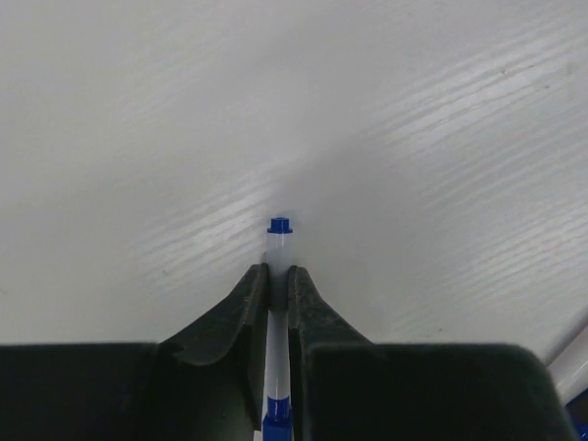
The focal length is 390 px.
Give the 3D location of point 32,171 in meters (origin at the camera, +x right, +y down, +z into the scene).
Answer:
(-0.106, -0.020, 0.155)

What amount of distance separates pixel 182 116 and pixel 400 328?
0.384 ft

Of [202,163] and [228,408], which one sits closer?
[228,408]

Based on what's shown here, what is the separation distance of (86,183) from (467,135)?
0.479ft

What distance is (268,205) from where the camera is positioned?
0.486 ft

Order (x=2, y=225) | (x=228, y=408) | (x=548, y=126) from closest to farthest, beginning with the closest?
(x=228, y=408) < (x=548, y=126) < (x=2, y=225)

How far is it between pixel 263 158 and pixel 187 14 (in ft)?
0.19

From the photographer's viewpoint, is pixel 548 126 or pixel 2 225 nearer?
pixel 548 126

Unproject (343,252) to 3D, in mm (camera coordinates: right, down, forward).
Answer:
(19, 12, 148)

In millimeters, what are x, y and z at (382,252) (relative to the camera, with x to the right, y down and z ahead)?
(34, 12, 147)

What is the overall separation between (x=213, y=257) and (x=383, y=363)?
12.8 centimetres

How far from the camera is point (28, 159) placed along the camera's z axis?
0.506 feet

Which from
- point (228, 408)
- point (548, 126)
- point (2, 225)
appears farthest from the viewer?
point (2, 225)

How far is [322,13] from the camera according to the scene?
13.5cm

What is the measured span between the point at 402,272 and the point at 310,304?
0.06m

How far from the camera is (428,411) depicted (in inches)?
1.17

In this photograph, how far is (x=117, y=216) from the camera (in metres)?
0.15

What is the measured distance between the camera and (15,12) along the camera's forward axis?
5.70 inches

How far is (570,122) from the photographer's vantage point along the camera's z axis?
133 millimetres

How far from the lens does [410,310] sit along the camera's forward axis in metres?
0.15

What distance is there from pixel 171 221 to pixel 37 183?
0.188 feet

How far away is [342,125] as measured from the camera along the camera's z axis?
14.1cm
